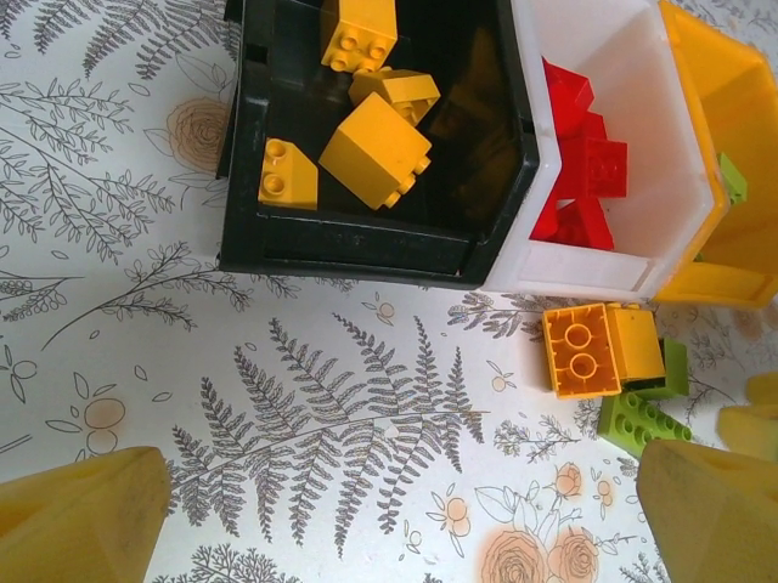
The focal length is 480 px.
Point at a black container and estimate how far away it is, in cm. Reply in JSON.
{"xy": [441, 236], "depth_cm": 20.6}
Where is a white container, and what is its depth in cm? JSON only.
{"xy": [612, 41], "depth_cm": 29.9}
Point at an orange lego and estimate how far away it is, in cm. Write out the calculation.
Location: (581, 361)
Edge pixels: (573, 307), (588, 397)
Size in the image = √((588 - 573)² + (397 - 307)²) = 91 px
True size ≈ 4.9 cm
Distance from the camera = focal length × true size / size in the image = 480 × 4.9 / 91 = 25.8 cm
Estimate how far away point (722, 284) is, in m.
0.301
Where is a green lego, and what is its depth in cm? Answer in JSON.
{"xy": [630, 422], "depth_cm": 26.8}
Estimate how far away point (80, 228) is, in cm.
18.6
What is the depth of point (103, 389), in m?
0.174
